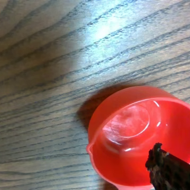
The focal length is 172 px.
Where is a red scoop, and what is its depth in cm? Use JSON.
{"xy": [145, 134], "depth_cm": 12.4}
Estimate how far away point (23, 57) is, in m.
0.109
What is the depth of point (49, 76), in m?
0.113
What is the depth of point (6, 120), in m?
0.122
